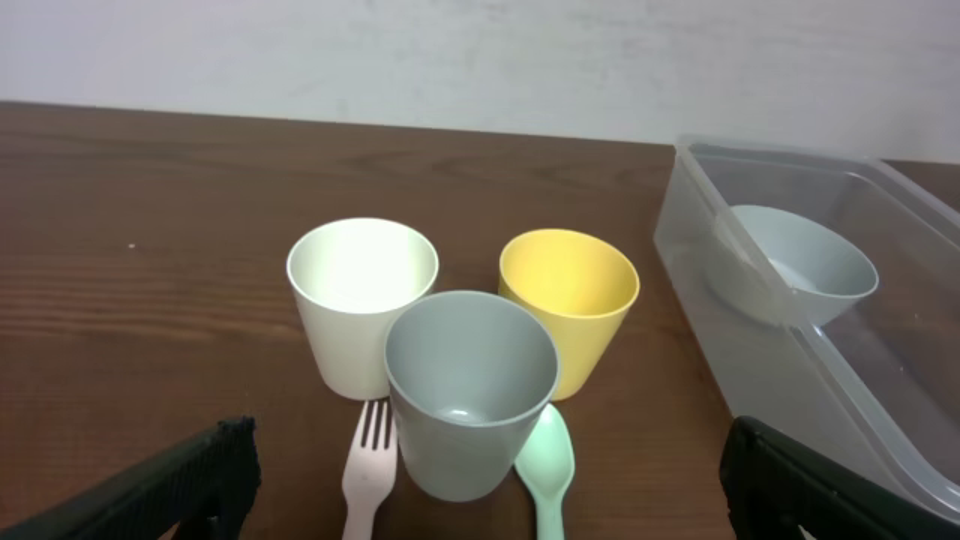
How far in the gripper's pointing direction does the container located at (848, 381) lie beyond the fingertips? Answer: 9.6cm
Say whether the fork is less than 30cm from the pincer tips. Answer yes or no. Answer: Yes
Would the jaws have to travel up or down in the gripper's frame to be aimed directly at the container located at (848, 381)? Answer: Down
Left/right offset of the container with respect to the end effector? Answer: 15.8cm right
